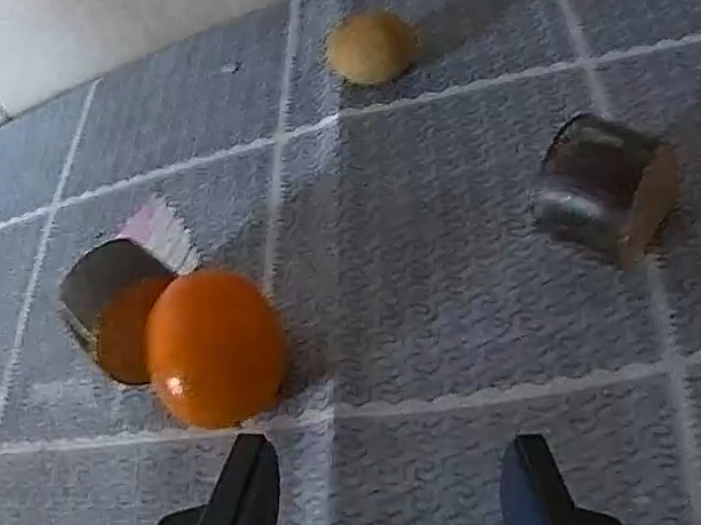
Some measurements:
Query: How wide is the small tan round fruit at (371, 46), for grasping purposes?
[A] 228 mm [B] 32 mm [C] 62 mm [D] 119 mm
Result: [B] 32 mm
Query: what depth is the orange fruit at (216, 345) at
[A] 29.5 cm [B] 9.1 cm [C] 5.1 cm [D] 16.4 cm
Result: [D] 16.4 cm
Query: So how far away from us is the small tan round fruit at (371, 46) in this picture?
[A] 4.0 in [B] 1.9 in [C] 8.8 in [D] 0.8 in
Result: [C] 8.8 in
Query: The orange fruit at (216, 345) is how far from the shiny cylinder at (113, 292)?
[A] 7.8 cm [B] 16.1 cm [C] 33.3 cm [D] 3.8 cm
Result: [D] 3.8 cm
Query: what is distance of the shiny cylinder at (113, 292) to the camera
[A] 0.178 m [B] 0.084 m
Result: [A] 0.178 m
